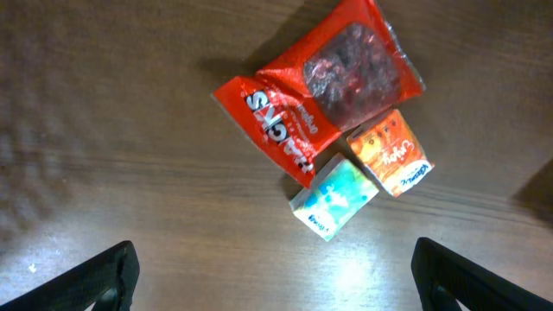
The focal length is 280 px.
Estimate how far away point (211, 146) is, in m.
0.27
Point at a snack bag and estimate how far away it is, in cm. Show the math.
Pixel: (342, 74)
Endpoints: (256, 144), (391, 31)
Span in pixels = sqrt((391 - 256)^2 + (144 - 31)^2) = 176 px
Real span: about 15.1 cm
Depth = focal length * real span / span in pixels = 280 * 15.1 / 176 = 24.0 cm
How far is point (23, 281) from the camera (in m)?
0.29
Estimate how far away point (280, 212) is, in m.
0.30
